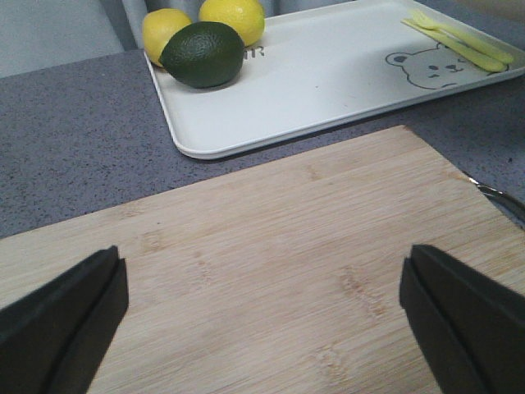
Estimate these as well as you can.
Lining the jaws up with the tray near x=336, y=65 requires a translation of 3in right and 1in up.
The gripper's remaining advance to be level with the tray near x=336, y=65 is 15in.
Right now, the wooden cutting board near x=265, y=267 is 5in from the gripper tips.
